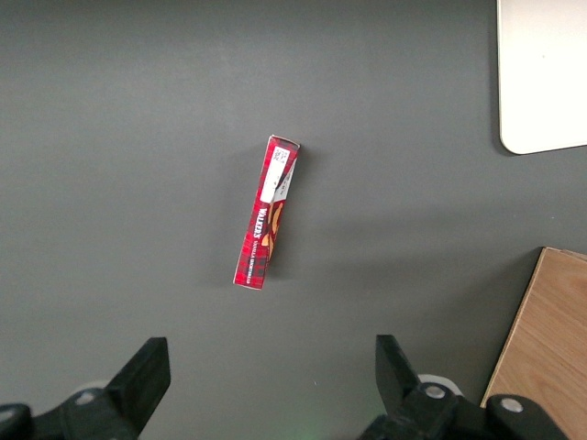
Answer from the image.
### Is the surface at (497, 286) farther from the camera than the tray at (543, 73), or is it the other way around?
surface at (497, 286)

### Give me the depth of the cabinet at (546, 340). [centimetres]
52.5

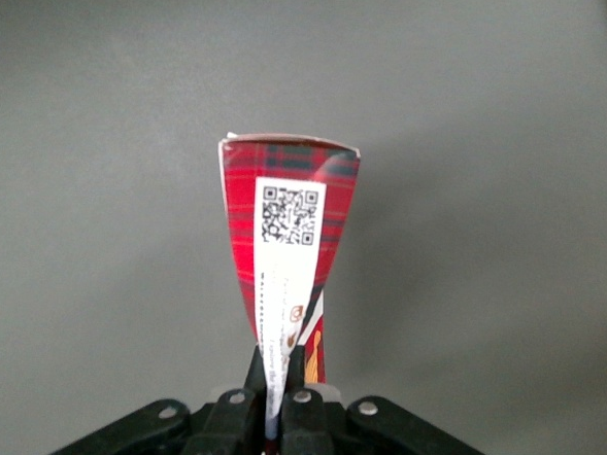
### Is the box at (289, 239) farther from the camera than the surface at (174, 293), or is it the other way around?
surface at (174, 293)

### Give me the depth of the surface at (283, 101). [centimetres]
34.7

